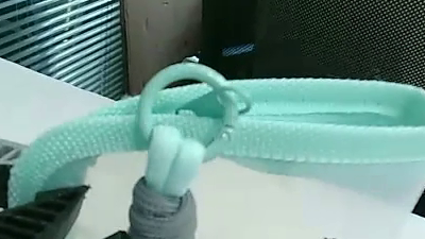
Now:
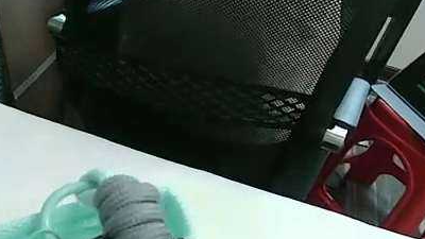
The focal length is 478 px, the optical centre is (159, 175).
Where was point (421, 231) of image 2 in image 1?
out of view
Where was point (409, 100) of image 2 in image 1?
out of view
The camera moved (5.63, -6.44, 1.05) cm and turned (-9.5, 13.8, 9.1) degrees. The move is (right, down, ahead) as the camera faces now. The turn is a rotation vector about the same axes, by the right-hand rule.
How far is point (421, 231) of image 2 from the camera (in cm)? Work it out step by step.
Match in image 1: out of view, so can't triangulate
Estimated depth ~ 155.5 cm
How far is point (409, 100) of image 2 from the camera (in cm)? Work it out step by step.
Match in image 1: out of view, so can't triangulate
Estimated depth ~ 130.9 cm
